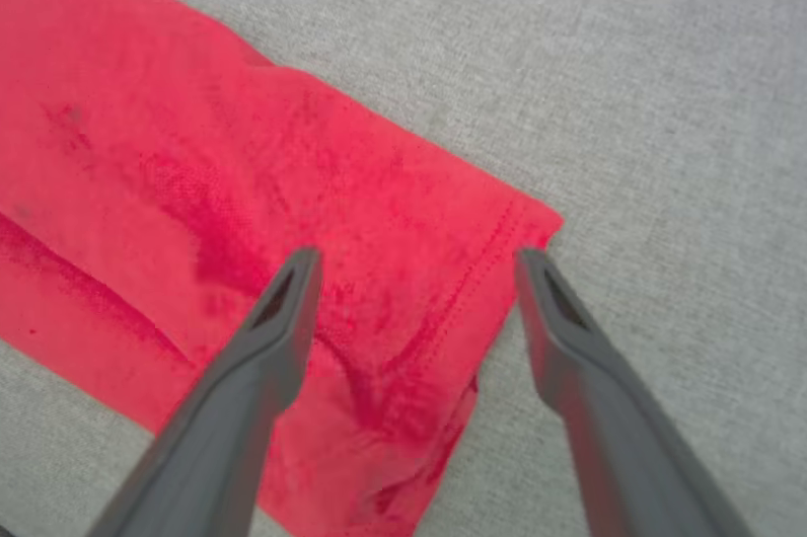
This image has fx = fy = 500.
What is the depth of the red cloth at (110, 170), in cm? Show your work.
Physical size ~ 13.4 cm
Edges: (13, 344), (198, 13)
Apparent size = sqrt((198 - 13)**2 + (344 - 13)**2) = 379 px
Distance from the camera = focal length * physical size / apparent size = 500 * 13.4 / 379 = 17.7 cm
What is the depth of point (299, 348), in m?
0.088
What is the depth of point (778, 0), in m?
0.189
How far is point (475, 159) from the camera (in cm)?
17.5
